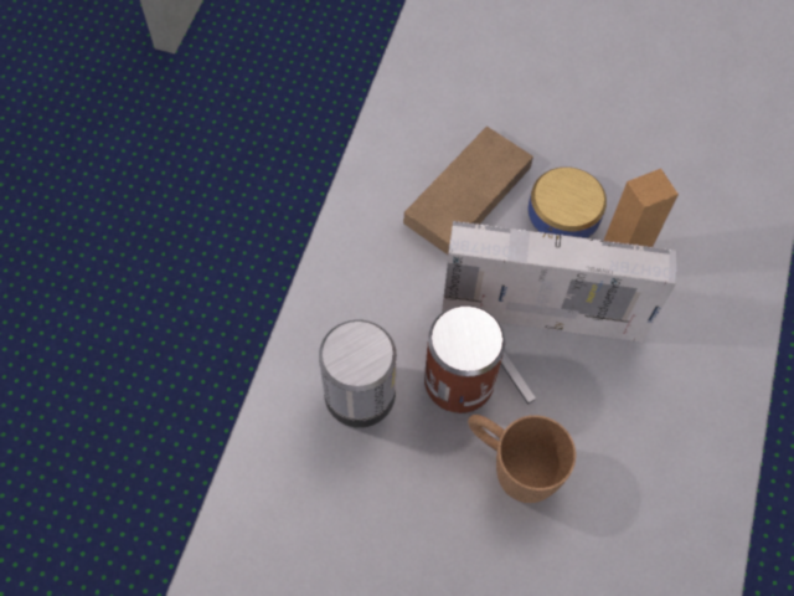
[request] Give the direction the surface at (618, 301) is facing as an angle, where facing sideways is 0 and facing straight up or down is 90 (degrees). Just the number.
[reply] 0
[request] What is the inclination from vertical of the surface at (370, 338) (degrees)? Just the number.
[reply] 90
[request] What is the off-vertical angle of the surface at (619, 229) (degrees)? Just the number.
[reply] 0
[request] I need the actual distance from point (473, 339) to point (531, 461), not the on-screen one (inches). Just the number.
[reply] 6
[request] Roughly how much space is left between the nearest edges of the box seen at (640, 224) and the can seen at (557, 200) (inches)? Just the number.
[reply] 1
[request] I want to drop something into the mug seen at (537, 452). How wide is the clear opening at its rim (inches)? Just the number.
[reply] 3
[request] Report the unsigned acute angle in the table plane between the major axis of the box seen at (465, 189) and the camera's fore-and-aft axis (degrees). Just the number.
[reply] 38
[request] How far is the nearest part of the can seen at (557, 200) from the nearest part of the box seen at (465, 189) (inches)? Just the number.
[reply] 1
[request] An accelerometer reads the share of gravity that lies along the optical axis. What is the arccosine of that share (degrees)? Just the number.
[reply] 27
